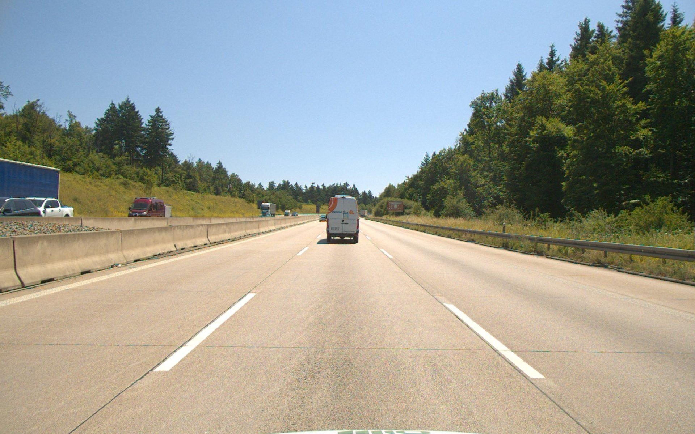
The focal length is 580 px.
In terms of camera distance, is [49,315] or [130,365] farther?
[49,315]

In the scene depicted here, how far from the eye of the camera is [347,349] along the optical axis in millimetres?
6814

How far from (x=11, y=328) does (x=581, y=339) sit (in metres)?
7.48

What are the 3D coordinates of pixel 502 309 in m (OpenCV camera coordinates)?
(2.60, 1.59, 10.15)

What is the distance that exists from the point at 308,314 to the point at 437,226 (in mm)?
49793

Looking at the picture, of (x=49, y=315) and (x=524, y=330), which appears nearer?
(x=524, y=330)

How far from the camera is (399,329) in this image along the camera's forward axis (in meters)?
8.00

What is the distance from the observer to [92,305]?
385 inches

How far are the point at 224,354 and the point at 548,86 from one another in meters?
74.4

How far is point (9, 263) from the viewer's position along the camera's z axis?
11.8 metres

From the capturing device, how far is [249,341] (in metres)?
7.16

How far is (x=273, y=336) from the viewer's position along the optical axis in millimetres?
7489

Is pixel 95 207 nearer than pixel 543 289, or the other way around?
pixel 543 289

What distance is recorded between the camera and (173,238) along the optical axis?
940 inches

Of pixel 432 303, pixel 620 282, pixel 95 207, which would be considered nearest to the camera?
pixel 432 303

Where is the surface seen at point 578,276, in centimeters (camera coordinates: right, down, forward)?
(644, 170, 1666)

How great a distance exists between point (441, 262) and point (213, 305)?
40.8ft

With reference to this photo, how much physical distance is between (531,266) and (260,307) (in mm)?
12697

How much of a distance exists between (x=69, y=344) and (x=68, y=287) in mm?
5704

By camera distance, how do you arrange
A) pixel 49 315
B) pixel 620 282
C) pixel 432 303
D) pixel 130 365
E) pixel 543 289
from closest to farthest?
pixel 130 365, pixel 49 315, pixel 432 303, pixel 543 289, pixel 620 282

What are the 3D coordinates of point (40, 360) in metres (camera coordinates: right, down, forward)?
(-3.26, 1.46, 6.09)

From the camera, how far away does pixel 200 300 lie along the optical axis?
10.6 metres

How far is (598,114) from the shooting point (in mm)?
53684
